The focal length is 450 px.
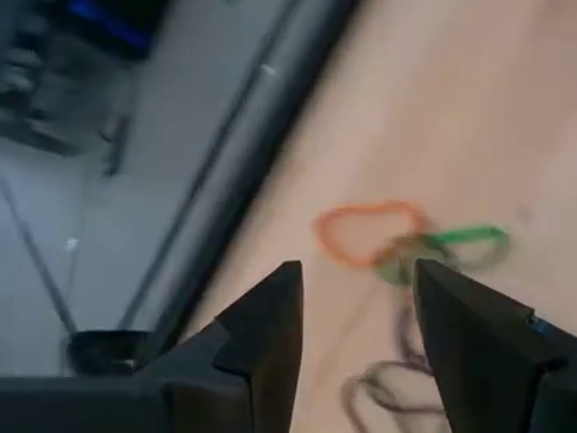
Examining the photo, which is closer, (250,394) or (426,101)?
(250,394)

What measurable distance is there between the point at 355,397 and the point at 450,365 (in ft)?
0.626

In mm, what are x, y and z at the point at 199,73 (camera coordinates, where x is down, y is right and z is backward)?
(-609, -377, -1937)

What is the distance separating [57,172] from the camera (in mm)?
2620

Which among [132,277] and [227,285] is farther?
[132,277]

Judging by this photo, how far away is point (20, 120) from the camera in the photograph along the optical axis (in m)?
2.500

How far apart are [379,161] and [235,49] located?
168.0cm

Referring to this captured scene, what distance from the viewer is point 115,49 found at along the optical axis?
2193mm

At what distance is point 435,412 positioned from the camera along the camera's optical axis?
0.228m

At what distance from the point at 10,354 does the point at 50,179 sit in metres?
0.983

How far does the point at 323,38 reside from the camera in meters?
0.309

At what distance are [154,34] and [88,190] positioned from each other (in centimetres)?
84.9

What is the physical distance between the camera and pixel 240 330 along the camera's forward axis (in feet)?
0.233

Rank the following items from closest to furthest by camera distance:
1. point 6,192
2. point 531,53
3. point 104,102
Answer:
1. point 531,53
2. point 104,102
3. point 6,192

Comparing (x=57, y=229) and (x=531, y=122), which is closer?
(x=531, y=122)

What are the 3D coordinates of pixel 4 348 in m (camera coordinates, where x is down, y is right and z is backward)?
(0.739, -1.582, -2.624)

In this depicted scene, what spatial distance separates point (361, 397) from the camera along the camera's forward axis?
25.5 centimetres

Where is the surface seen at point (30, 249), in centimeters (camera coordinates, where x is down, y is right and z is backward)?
(18.6, -146.5, -265.4)

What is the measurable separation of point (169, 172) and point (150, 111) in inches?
15.29

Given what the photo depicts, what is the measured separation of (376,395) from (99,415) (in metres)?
0.239

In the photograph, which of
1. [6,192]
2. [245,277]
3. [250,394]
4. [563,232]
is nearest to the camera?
[250,394]

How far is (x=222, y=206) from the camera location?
1.104ft

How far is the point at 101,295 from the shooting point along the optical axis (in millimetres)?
2096
